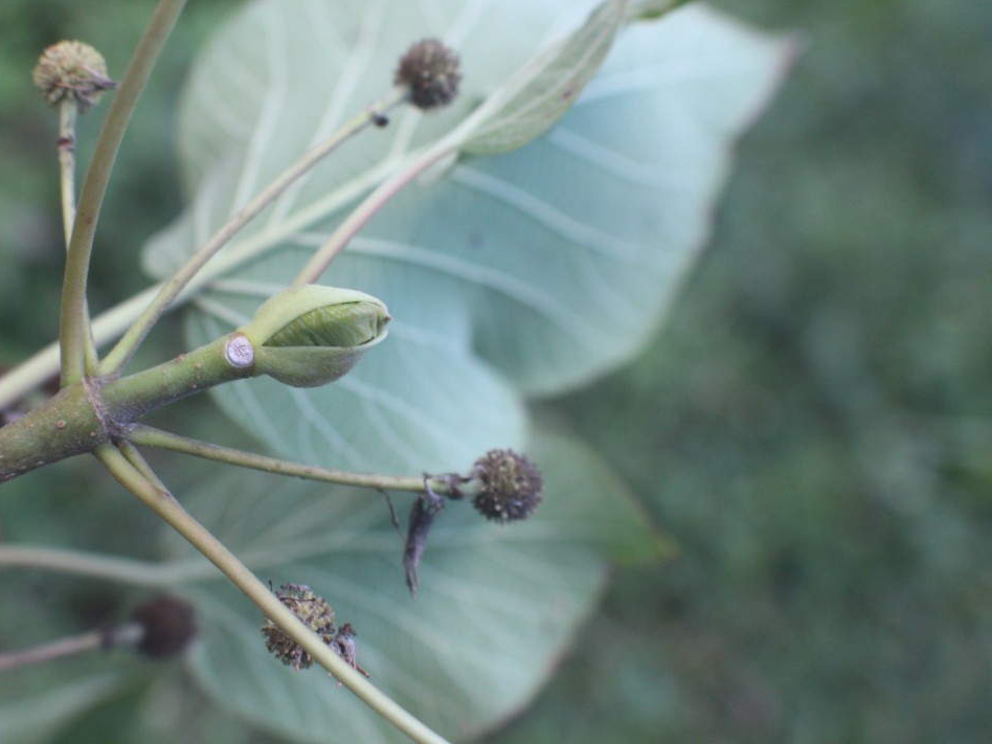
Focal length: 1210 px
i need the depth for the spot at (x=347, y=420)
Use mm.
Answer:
246 millimeters
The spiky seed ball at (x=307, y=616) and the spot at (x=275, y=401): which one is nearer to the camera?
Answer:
the spiky seed ball at (x=307, y=616)
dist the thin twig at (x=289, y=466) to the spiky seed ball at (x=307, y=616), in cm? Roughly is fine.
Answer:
2 centimeters
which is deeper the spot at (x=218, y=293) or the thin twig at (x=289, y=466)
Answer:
the spot at (x=218, y=293)
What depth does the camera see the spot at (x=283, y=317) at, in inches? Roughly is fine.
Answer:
6 inches
